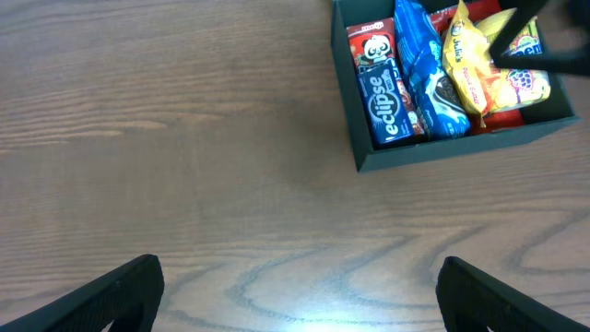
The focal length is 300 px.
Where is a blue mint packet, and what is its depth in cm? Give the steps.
Position in the image: (392, 128)
Endpoints: (366, 110), (401, 101)
Apparent size = sqrt((401 - 366)^2 + (110 - 101)^2) = 36 px
Physical size: about 3.5 cm
Distance from the camera = focal length * physical size / apparent size = 300 * 3.5 / 36 = 29.2 cm
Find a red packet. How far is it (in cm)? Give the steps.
Position in the image: (371, 41)
Endpoints: (350, 50), (393, 40)
Apparent size = sqrt((393 - 350)^2 + (50 - 40)^2) = 44 px
Physical size: about 4.7 cm
Distance from the camera = focal length * physical size / apparent size = 300 * 4.7 / 44 = 32.0 cm
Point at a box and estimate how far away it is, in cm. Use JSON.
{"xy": [370, 160], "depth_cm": 30.5}
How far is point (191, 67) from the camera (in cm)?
40.9
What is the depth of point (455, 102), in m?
0.299
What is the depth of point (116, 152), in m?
0.387
